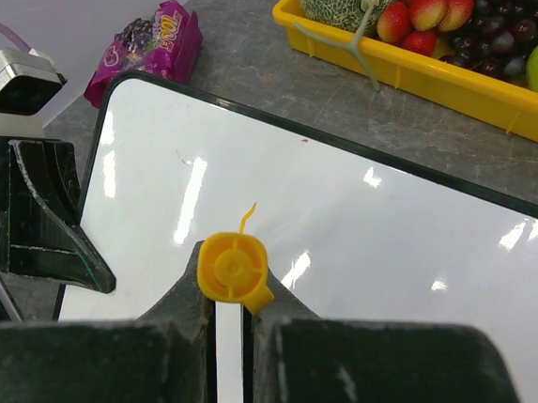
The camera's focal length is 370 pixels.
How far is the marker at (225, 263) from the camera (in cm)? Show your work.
True size ≈ 1.6 cm
Opposite edges: (198, 267), (267, 257)
Size in pixels = sqrt((267 - 198)^2 + (267 - 257)^2) = 70 px
Depth = focal length * true size / size in pixels = 370 * 1.6 / 70 = 8.5 cm
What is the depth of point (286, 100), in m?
0.48
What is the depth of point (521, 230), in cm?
16.1
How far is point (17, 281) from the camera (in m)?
0.46
